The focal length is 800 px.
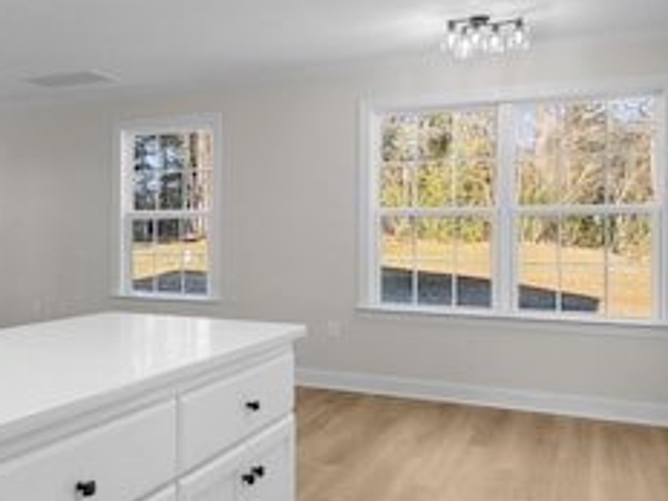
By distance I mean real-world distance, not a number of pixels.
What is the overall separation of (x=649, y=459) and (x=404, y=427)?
49.8 inches

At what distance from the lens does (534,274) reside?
601cm

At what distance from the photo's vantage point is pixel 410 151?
623 centimetres

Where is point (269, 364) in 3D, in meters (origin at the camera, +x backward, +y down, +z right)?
(-2.27, 0.32, -0.20)

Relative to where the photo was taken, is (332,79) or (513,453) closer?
(513,453)

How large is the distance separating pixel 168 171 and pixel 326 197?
4.96ft

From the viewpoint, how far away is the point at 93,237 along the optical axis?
7.07 meters

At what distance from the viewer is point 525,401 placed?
19.5 ft

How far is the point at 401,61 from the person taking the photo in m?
6.08

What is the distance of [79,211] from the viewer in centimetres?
711

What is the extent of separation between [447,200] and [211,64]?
1982 mm

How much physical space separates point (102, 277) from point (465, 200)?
125 inches

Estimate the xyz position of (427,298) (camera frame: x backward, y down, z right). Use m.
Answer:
(-6.22, 0.34, 0.60)

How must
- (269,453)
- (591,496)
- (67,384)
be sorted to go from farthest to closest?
(591,496) → (269,453) → (67,384)

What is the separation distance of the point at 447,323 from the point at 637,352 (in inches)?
44.9

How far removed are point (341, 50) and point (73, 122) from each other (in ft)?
9.06

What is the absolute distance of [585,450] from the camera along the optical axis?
497cm

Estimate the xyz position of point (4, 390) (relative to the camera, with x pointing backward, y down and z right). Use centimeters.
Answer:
(-135, 26, -60)

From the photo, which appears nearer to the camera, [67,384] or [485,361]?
[67,384]

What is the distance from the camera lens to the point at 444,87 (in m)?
6.05

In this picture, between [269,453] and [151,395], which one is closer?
[151,395]

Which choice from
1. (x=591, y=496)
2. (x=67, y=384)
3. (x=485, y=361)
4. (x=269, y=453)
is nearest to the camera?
(x=67, y=384)

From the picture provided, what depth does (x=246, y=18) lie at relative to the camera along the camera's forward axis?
4.78m
